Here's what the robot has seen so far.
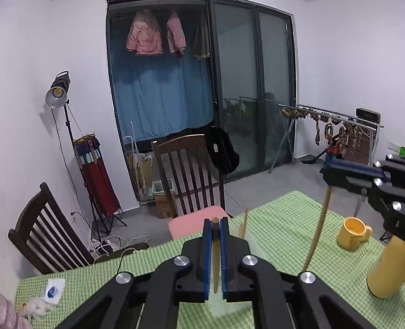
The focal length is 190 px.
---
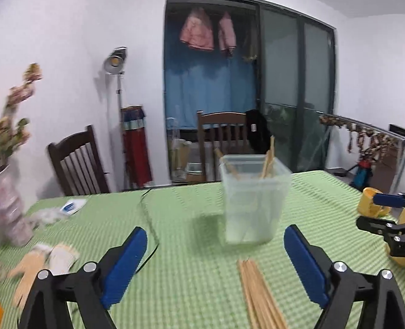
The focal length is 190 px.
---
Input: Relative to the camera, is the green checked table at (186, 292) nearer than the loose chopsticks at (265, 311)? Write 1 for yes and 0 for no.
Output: 0
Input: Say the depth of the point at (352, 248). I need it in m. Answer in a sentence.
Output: As far as I can tell, the point at (352, 248) is 0.34 m from the camera.
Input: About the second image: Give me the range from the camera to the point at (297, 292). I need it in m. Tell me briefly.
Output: The depth of the point at (297, 292) is 0.27 m.
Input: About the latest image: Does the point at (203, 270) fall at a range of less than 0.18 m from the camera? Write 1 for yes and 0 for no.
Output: 0
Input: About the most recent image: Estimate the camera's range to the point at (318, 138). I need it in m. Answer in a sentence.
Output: The distance between the camera and the point at (318, 138) comes out to 2.34 m.
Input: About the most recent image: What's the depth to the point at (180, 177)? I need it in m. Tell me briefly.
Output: The point at (180, 177) sits 2.31 m from the camera.
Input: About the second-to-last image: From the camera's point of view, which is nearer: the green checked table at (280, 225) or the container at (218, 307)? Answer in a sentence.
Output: Of the two, the green checked table at (280, 225) and the container at (218, 307), the one nearest the camera is the container.
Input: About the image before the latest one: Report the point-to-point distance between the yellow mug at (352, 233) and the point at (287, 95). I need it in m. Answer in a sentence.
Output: The straight-line distance between the yellow mug at (352, 233) and the point at (287, 95) is 2.34 m.
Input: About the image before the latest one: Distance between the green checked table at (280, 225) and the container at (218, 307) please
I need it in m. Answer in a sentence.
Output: Taking depth into account, the green checked table at (280, 225) and the container at (218, 307) are 0.40 m apart.
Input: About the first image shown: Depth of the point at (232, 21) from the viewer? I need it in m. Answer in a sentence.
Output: The point at (232, 21) has a depth from the camera of 1.68 m.
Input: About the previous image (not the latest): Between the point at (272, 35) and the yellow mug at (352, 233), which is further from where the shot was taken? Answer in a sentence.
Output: Checking the yellow mug at (352, 233) against the point at (272, 35), the farther from the camera turns out to be the point at (272, 35).
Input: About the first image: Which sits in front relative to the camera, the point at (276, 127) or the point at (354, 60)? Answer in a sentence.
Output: Of the point at (276, 127) and the point at (354, 60), nearest the camera position is the point at (354, 60).
